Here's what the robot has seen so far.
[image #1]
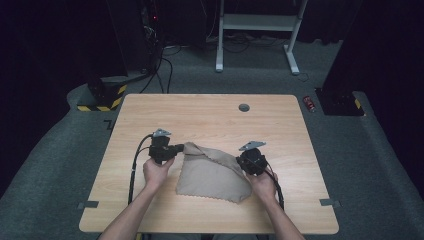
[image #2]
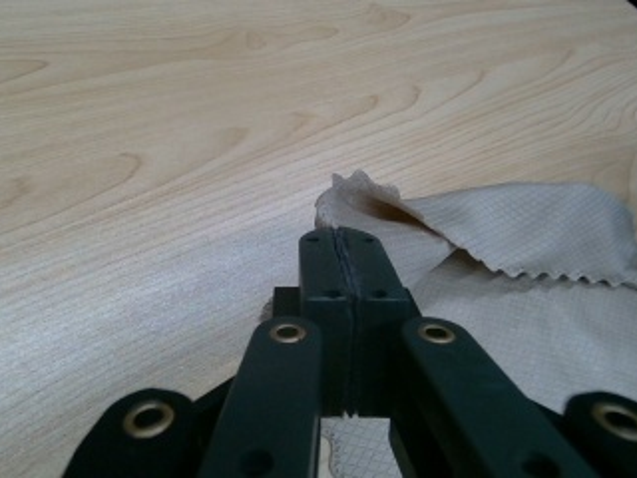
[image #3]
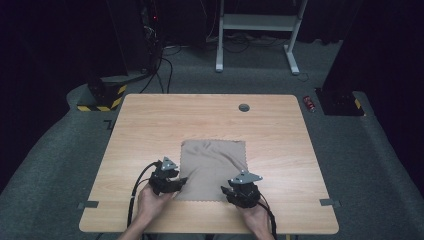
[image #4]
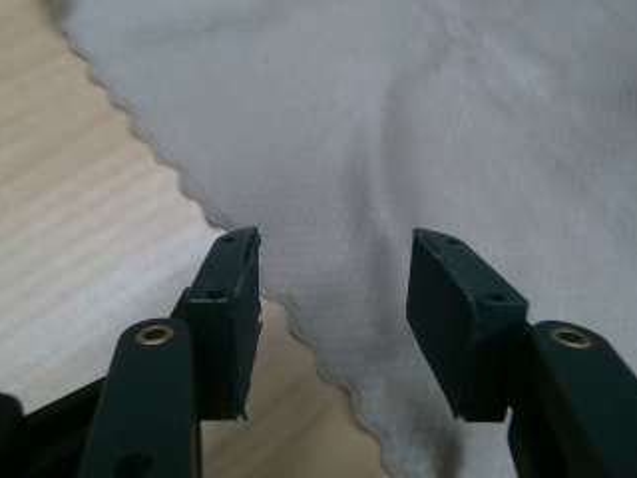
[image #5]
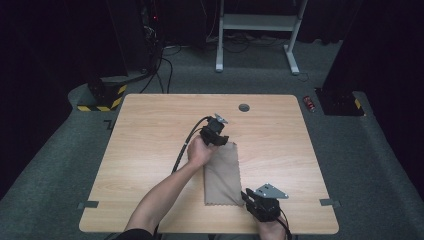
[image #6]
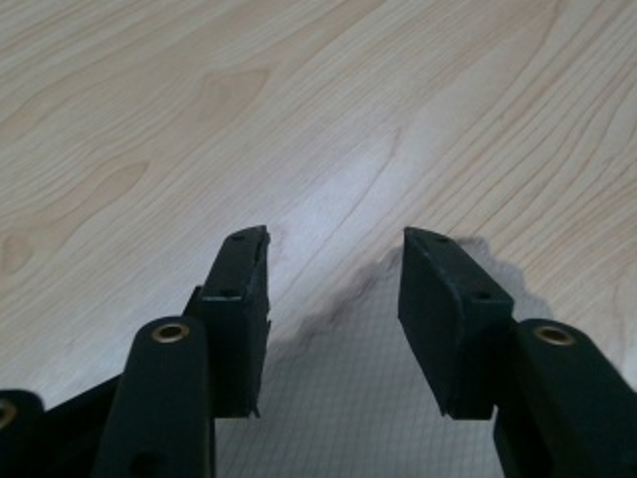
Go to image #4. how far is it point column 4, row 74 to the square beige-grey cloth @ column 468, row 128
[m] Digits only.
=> 0.162
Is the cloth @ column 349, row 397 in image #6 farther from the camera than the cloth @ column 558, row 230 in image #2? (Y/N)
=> N
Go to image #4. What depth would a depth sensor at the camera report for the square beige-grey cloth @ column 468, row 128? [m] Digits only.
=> 0.155
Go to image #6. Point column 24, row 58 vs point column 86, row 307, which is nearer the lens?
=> point column 86, row 307
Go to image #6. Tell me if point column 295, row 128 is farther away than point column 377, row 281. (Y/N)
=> Y
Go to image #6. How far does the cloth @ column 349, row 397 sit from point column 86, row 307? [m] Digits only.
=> 0.094
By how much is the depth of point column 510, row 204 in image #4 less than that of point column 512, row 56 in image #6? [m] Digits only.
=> 0.053
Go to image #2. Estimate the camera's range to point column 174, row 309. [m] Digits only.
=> 0.148
